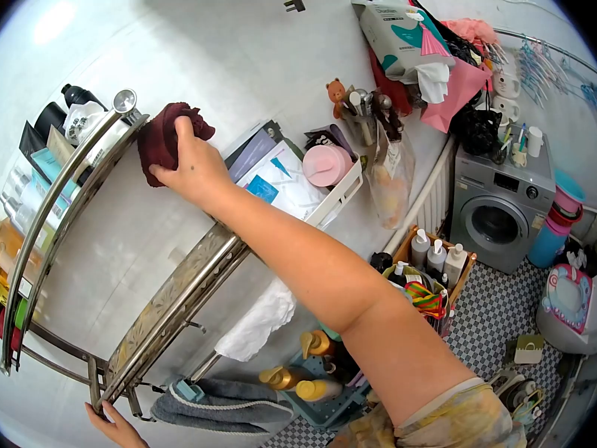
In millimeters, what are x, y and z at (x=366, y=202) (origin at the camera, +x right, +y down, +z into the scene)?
(203, -66, 665)

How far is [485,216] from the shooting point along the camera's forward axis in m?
0.984

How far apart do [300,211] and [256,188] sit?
0.286 ft

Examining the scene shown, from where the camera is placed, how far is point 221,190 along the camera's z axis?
0.224 metres

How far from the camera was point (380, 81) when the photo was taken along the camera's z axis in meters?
0.529

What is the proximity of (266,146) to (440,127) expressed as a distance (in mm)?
585

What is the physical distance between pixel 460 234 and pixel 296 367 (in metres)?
1.300

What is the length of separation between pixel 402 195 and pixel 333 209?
255mm

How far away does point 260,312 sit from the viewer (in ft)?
1.165

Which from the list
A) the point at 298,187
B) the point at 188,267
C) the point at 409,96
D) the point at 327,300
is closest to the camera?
the point at 327,300

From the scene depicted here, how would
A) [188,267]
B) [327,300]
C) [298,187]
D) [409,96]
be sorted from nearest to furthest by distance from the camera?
1. [327,300]
2. [188,267]
3. [298,187]
4. [409,96]

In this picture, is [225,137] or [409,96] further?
[409,96]

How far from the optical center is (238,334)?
0.339 meters

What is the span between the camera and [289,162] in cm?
41.3

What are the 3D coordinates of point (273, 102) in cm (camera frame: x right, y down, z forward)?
(-4.6, -23.7, 40.0)

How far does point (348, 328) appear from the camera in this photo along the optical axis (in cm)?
20.9

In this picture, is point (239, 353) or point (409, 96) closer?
point (239, 353)

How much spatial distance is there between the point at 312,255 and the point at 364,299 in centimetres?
6.3

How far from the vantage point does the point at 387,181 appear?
50.7 centimetres

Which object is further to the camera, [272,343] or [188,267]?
[272,343]

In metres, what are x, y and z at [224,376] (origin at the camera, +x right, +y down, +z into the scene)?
(-0.221, 0.462, 0.558)

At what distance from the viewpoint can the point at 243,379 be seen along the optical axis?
23.57 inches

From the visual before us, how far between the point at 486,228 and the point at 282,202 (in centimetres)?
130.2
